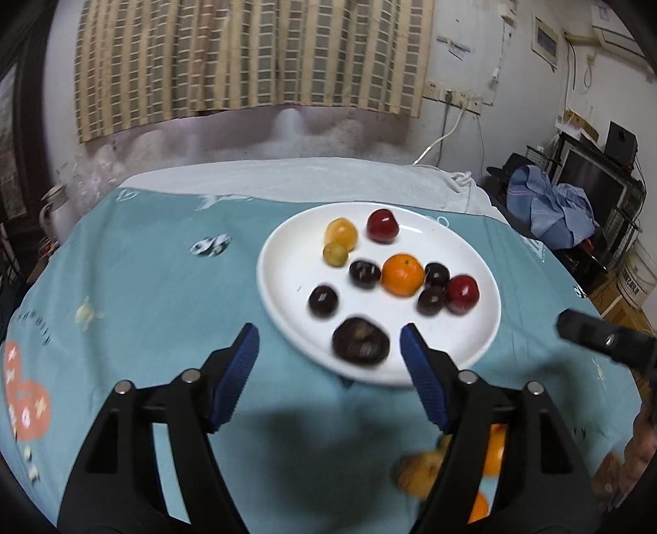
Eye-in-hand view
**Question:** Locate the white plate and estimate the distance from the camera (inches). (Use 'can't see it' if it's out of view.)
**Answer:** (480, 341), 7 inches

